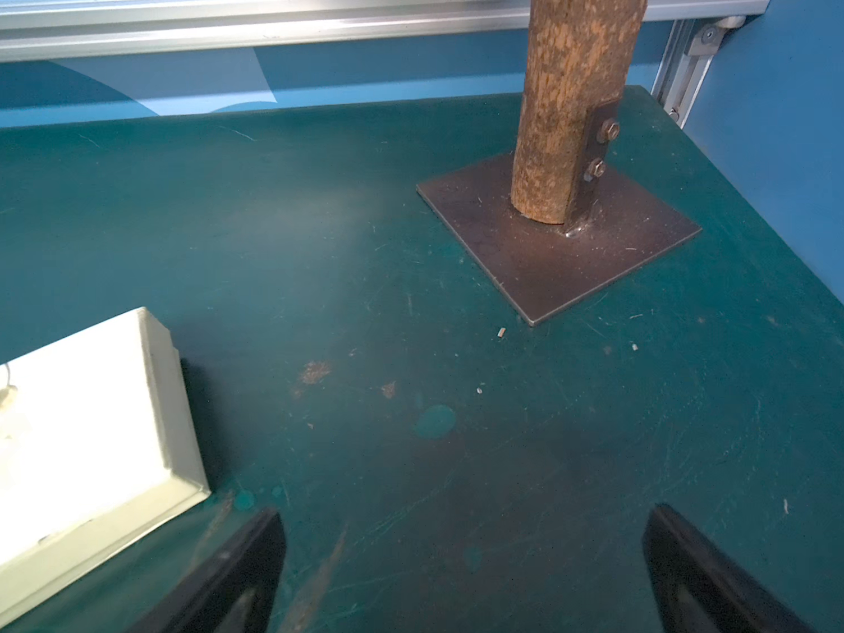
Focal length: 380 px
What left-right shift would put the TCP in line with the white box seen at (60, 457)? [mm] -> left: 147 mm
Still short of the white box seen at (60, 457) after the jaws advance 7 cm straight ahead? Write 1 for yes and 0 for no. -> 0
